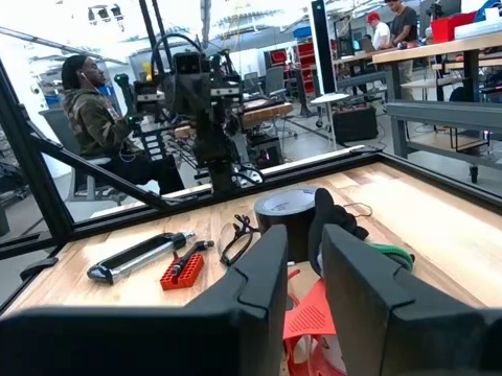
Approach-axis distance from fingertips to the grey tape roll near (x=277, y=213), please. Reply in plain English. Projected onto the approach axis, the distance from the fingertips to the grey tape roll near (x=277, y=213) comes to 307 mm.
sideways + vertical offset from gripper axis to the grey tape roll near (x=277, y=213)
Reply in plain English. To line the gripper up with the grey tape roll near (x=277, y=213) in its own frame, it should move 2 mm to the left and 135 mm down.
